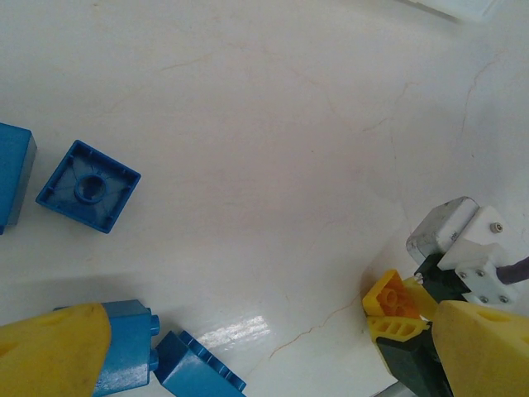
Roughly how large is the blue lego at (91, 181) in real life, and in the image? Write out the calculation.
True span ≈ 3.2 cm
Endpoints: (71, 217), (106, 155)
Span in pixels = √((106 - 71)² + (217 - 155)²) = 71 px
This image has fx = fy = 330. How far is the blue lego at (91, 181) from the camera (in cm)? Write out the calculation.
Distance = focal length × true span / span in pixels = 330 × 3.2 / 71 = 14.9 cm
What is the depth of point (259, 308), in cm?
21.1
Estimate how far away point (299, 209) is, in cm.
23.3
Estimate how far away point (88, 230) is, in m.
0.162
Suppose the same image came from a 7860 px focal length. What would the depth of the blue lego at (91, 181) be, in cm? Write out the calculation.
Distance = focal length × true span / span in pixels = 7860 × 3.2 / 71 = 354.3 cm
